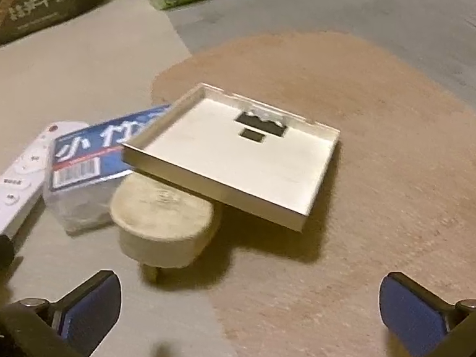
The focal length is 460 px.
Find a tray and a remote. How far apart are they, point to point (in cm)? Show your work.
Tray: at (236, 151), depth ≈ 22.7 cm
Remote: at (13, 188), depth ≈ 25.1 cm
Offset across the image ≈ 13.5 cm
Depth offset = 25.1 - 22.7 = 2.4 cm
Straight-line distance = √(offset across the image² + depth offset²) = √(13.5² + 2.4²) = 13.7 cm
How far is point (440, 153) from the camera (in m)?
0.241
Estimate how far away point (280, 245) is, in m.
0.213
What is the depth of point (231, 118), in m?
0.253
